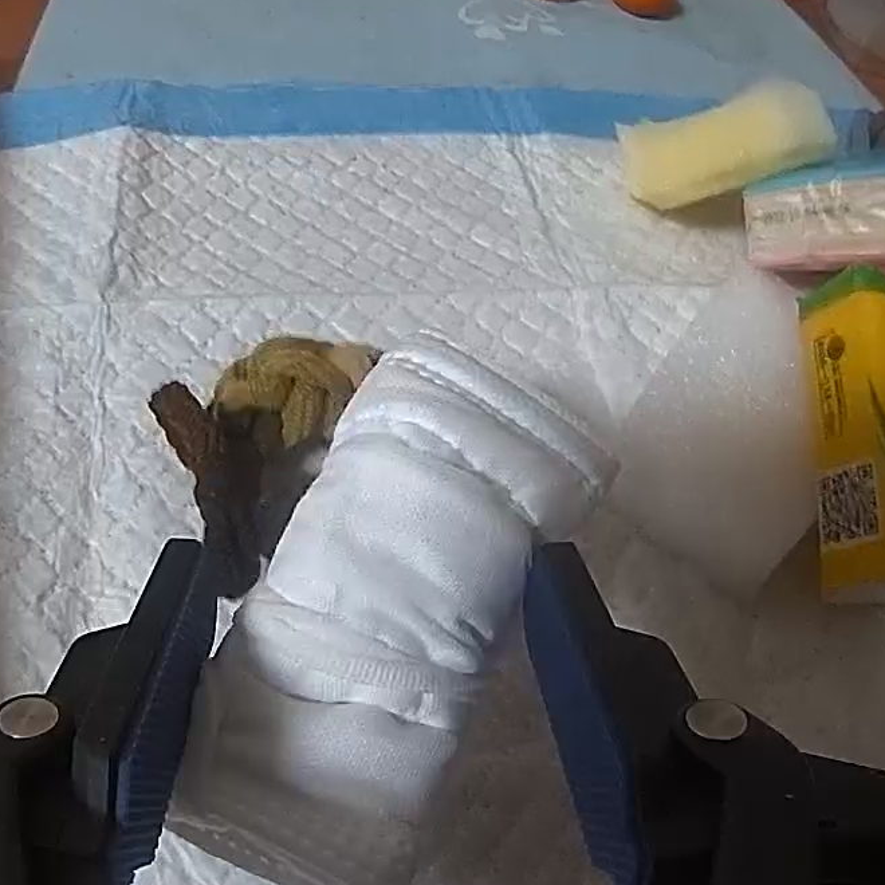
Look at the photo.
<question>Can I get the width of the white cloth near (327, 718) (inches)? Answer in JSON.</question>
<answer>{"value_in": 1.3}</answer>
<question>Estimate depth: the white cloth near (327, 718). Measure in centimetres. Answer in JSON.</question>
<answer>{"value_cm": 10.2}</answer>
